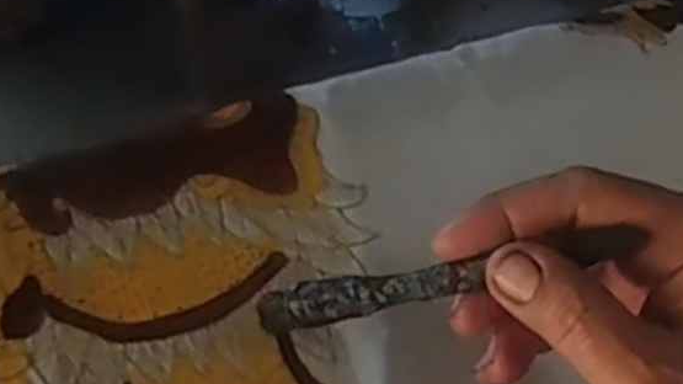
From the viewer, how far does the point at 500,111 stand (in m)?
0.489

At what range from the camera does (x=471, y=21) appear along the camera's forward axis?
8.762 feet

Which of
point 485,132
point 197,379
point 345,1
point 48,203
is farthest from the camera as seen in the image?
point 345,1

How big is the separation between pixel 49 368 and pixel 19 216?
71 millimetres

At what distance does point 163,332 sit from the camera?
0.377 m

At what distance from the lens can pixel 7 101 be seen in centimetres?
218.1

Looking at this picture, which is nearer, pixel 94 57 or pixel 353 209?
pixel 353 209

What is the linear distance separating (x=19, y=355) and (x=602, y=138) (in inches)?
12.49

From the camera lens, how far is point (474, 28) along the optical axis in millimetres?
2664

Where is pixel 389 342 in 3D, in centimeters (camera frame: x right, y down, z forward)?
(2.0, 6.2, 38.2)

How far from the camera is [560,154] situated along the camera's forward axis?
49.6 centimetres

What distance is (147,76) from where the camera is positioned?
2361 millimetres

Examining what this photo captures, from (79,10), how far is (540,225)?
219.0 centimetres

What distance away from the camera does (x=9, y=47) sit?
224.4cm

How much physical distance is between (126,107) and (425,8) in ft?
2.900

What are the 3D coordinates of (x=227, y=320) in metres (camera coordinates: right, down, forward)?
(-0.046, 0.052, 0.385)

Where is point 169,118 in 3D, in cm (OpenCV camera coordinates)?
(-42.1, -17.9, 234.0)

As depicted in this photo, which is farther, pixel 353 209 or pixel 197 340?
pixel 353 209

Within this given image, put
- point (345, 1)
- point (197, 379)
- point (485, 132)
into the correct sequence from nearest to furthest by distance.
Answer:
point (197, 379) → point (485, 132) → point (345, 1)

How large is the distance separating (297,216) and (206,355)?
7.9 centimetres

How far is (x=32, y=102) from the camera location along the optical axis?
220.6cm

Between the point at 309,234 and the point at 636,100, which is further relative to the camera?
the point at 636,100

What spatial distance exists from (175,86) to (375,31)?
1.703ft
